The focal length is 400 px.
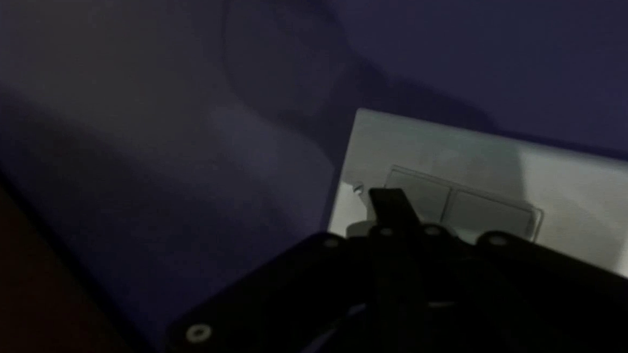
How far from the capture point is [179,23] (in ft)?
1.010

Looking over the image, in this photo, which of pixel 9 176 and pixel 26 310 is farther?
pixel 9 176

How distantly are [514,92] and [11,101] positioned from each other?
29.76 inches

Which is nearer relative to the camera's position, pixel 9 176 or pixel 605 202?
pixel 605 202

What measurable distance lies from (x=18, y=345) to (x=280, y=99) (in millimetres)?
281

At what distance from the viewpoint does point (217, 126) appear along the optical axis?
27.5cm

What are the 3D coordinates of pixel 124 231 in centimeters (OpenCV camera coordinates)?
(-17.8, 5.2, 37.2)

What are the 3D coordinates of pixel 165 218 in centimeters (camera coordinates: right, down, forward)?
(-12.1, 3.4, 32.2)

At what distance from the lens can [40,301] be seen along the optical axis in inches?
14.45

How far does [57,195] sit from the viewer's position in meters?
0.495

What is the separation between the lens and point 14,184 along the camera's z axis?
2.015 feet

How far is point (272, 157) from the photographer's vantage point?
9.36 inches

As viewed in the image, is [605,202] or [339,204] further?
[339,204]

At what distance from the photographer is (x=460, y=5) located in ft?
0.541

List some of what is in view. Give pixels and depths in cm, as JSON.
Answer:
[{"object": "plate", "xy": [575, 191], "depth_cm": 13.4}]

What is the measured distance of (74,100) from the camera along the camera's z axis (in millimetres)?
460

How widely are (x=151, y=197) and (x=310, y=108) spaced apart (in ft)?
0.622

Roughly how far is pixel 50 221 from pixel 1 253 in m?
0.085
